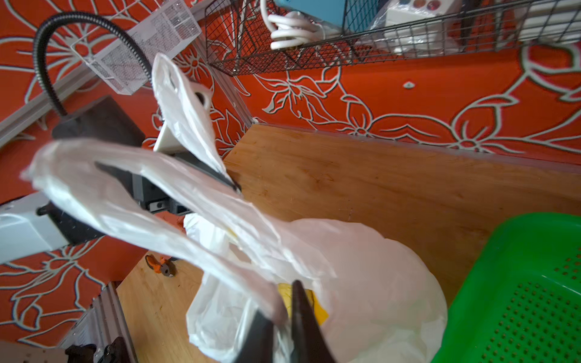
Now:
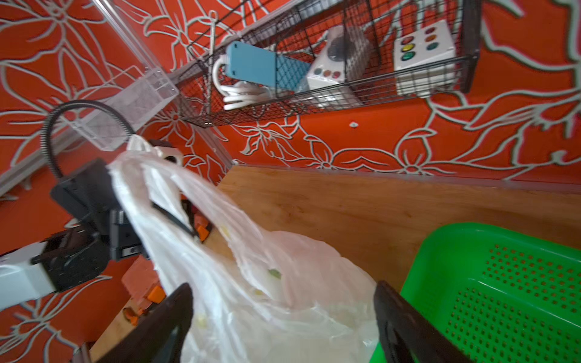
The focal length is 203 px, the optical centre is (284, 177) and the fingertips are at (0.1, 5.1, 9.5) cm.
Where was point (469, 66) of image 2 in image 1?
out of view
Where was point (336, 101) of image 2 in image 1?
[422, 45]
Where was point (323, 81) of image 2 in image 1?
[413, 13]
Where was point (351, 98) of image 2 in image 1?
[447, 40]
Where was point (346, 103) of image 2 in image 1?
[438, 47]
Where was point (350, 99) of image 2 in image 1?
[445, 42]
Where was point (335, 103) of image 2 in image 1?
[422, 48]
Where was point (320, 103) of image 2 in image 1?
[395, 48]
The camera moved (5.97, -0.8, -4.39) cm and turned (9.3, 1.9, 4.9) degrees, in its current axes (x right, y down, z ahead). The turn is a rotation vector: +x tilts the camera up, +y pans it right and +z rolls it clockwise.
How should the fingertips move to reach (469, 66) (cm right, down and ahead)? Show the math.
In image 1: out of view, so can't triangulate
Depth ~ 18.6 cm
Right of the camera ~ 17.0 cm
Down from the camera ~ -9.4 cm
From the fingertips = (right, down, depth) - fingertips = (17.0, -9.4, 18.6) - (0.1, 5.1, 9.5) = (16.9, -14.5, 9.1) cm
If I closed now, would that point be between the fingertips? no
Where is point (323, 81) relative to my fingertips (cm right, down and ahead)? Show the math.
In image 1: (413, 13)
Lens distortion: small
With the camera's turn undone = (413, 13) rotated by (-9.3, -1.9, -4.9) degrees = (379, 55)
Disparity in x = 379 - 323 = 56 px
Pixels from centre = 379 - 284 = 95 px
Depth = (focal length * move right - pixels from centre * move ahead) / disparity = (203 * 5.97 - 95 * (-4.39)) / 56 = (1211.91 - (-417.05)) / 56 = 1628.96 / 56 = 29.1 cm
Right of the camera ~ 5.6 cm
Down from the camera ~ -12.8 cm
From the fingertips = (right, down, depth) - fingertips = (5.6, -12.8, 29.1) - (0.1, 5.1, 9.5) = (5.5, -17.9, 19.6) cm
If I closed now, would that point be between the fingertips? no
